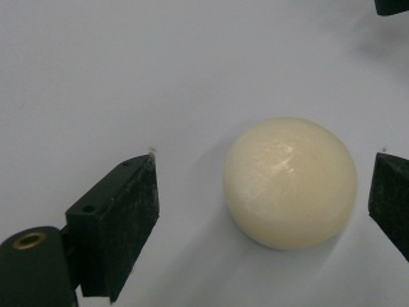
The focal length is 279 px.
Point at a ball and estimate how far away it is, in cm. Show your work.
Pixel: (290, 183)
Edges: (224, 183), (357, 183)
Size in the image = 357 - 224 = 133 px
True size ~ 6.6 cm
Depth = focal length * true size / size in the image = 279 * 6.6 / 133 = 13.8 cm
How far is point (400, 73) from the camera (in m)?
0.219
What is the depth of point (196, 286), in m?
0.138
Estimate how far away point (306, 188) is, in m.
0.131
